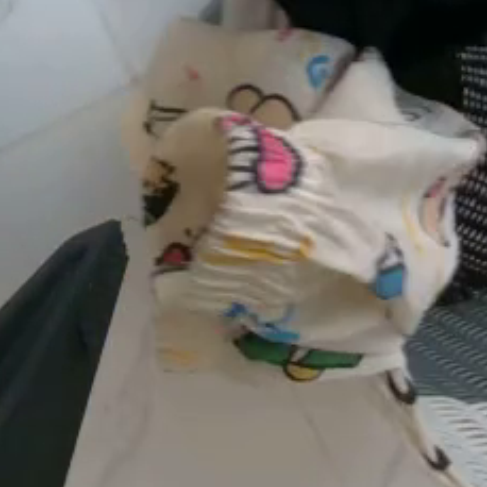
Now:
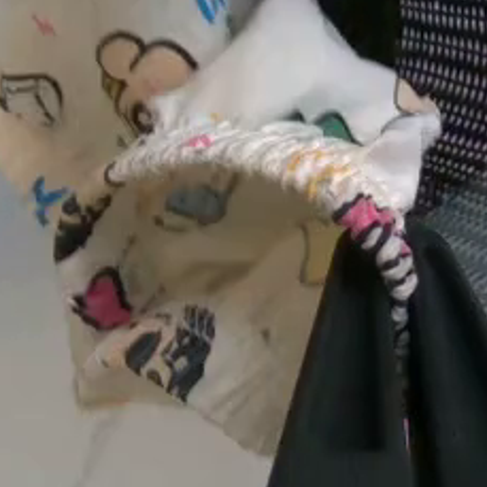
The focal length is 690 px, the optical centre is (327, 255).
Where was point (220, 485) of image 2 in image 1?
out of view
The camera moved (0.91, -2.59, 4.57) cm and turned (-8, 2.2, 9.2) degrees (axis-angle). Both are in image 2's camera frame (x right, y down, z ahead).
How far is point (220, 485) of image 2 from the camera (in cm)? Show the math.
Match in image 1: out of view, so can't triangulate
Depth ~ 81.1 cm
